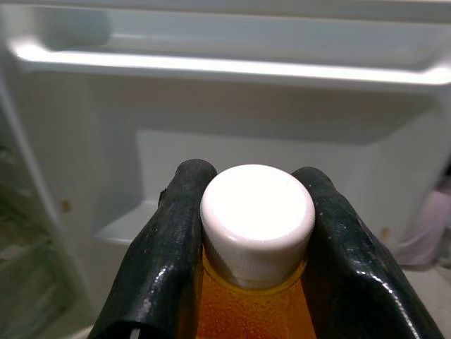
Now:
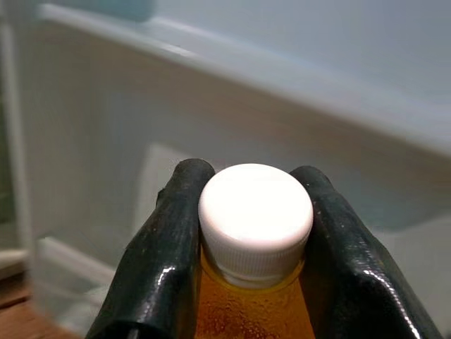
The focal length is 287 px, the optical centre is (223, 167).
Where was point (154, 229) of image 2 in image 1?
on the gripper
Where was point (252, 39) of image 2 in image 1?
hidden
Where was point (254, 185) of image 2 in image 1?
moved
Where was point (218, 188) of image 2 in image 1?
on the gripper
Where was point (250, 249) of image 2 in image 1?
moved
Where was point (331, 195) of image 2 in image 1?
on the gripper
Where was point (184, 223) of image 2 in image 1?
on the gripper
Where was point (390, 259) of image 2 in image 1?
on the gripper
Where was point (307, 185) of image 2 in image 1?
on the gripper
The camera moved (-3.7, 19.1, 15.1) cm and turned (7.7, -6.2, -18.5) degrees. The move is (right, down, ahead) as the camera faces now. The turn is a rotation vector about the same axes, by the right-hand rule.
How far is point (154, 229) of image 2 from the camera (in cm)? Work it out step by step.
Same point in image 1: it moves with the camera, so can't triangulate
Depth by eye: about 6.2 cm
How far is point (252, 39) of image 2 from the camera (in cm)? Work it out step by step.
Same point in image 1: hidden, so can't triangulate
Depth by eye: about 20.8 cm
